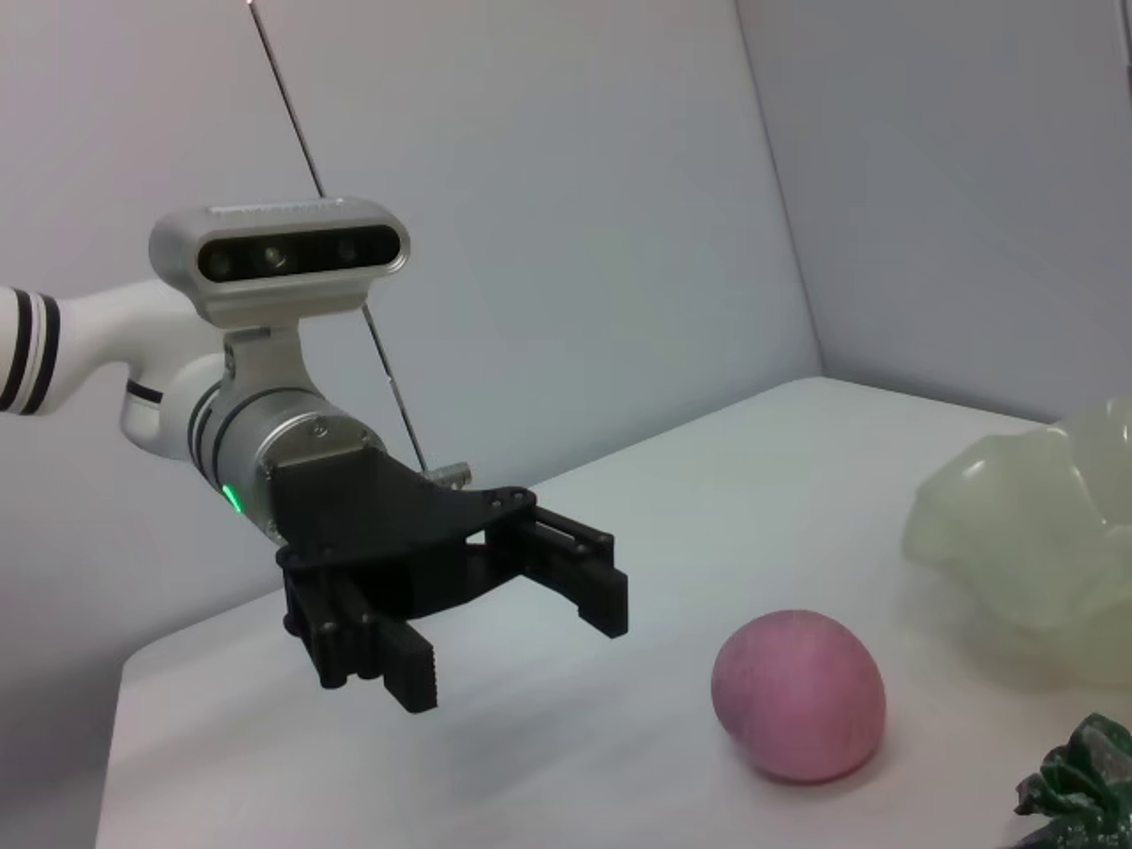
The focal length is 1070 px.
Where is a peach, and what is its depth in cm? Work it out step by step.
Pixel: (800, 696)
Opposite edges: (735, 742), (867, 652)
Span in pixels = √((867 - 735)² + (742 - 652)²) = 160 px
Actual span ≈ 6.2 cm
Distance from the camera = focal length · actual span / span in pixels = 1070 · 6.2 / 160 = 41.5 cm
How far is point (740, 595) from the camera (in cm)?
58.1
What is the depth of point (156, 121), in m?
0.743
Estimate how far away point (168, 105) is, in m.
0.743
